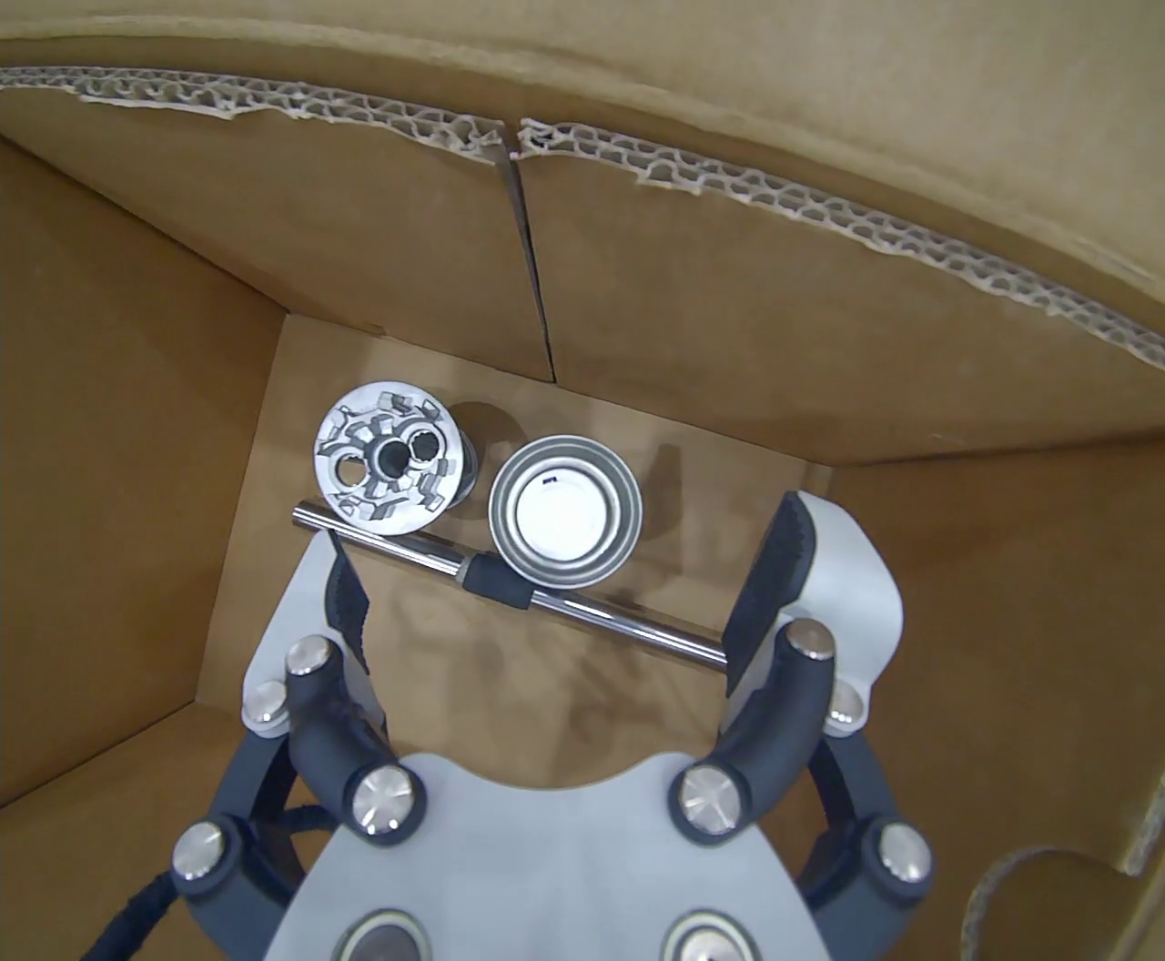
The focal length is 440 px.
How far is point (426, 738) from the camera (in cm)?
22.7
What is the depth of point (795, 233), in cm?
6.7
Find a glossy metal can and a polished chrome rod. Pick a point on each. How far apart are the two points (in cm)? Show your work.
Glossy metal can: at (565, 524), depth ≈ 11.2 cm
Polished chrome rod: at (628, 623), depth ≈ 20.5 cm
Offset across the image ≈ 6.1 cm
Depth offset = 20.5 - 11.2 = 9.3 cm
Total distance = √(offset across the image² + depth offset²) = √(6.1² + 9.3²) = 11.1 cm
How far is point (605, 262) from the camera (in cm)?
9.3
